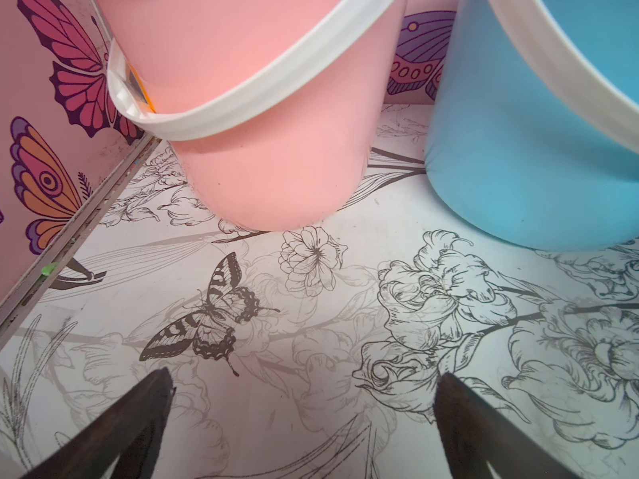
Q: Give me the depth of pixel (x=507, y=187).
A: 18.7 centimeters.
Q: Checking: how far is the pink bucket at (x=264, y=166) from my camera right now?
A: 16.9 centimeters.
Q: the depth at pixel (x=56, y=31)?
A: 27.0 centimeters.
Q: distance from camera to pixel (x=62, y=311)?
A: 18.9 centimeters.
